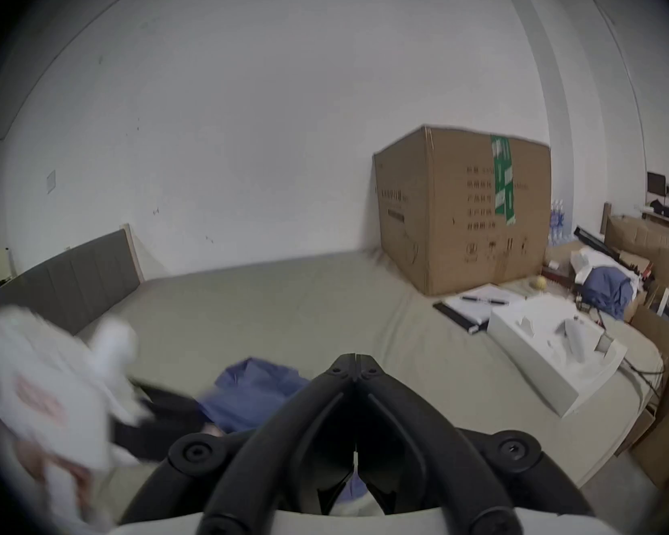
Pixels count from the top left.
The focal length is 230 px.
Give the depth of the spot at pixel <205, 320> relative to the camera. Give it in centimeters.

around 65.0 centimeters

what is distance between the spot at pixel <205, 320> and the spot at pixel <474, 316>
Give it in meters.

around 0.770 meters

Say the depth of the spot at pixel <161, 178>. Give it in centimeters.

around 100.1 centimeters

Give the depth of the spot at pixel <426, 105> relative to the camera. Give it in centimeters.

around 96.5 centimeters

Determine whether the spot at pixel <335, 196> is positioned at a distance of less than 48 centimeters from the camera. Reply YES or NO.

NO

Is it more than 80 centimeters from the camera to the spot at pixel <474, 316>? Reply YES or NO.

NO

